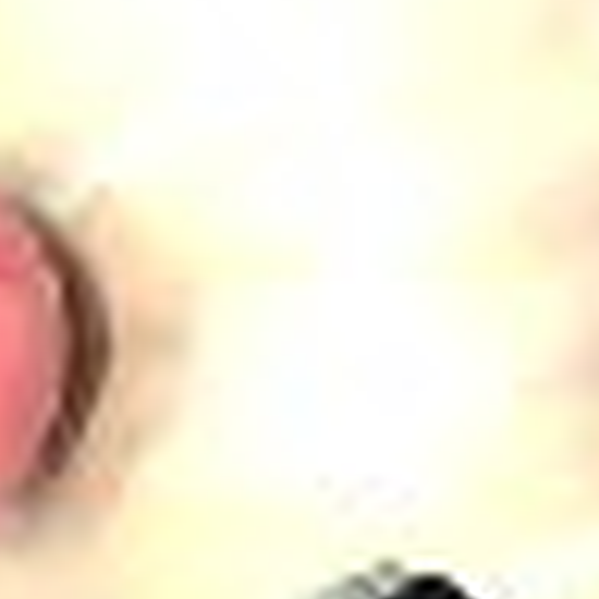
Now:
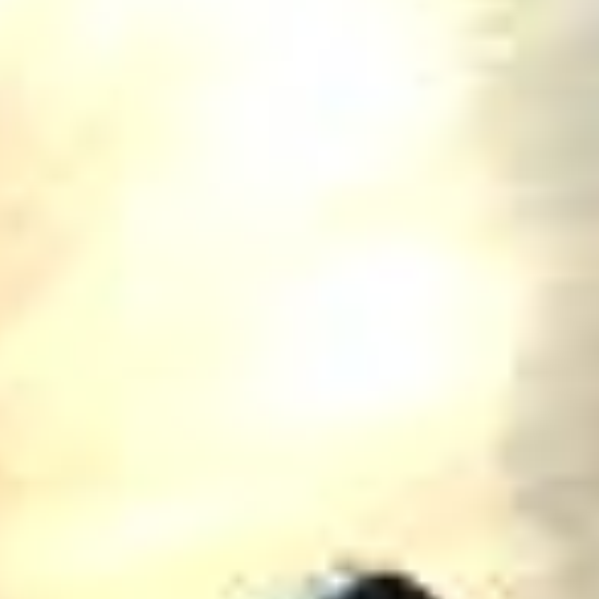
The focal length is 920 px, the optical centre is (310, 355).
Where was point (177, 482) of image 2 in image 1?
[375, 388]
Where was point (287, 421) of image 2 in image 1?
[459, 339]
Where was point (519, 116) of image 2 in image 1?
out of view
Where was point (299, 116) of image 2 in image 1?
[478, 159]
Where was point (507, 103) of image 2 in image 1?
out of view
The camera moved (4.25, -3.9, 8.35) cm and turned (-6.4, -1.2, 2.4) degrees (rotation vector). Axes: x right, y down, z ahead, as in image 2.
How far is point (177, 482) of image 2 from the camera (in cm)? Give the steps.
In image 1: (375, 388)
Lens distortion: small
Without the rotation = (375, 388) rotated by (6.4, 1.2, -2.4) degrees = (394, 282)
Disparity in x = 394 - 177 = 217 px
Pixels from centre = 394 - 310 = 84 px
Depth = (focal length · move right - pixels from centre · move ahead) / disparity = (920 · 4.25 - 84 · 8.35) / 217 = (3910 - 701.4) / 217 = 3208.6 / 217 = 14.8 cm
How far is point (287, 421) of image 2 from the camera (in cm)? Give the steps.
In image 1: (459, 339)
Lens distortion: small
Without the rotation = (459, 339) rotated by (6.4, 1.2, -2.4) degrees = (477, 229)
Disparity in y = 229 - 421 = -192 px
Pixels from centre = 229 - 355 = -126 px
Depth = (focal length · move down - pixels from centre · move ahead) / disparity = (920 · (-3.9) - (-126) · 8.35) / (-192) = (-3588 - (-1052.1)) / (-192) = -2535.9 / (-192) = 13.2 cm
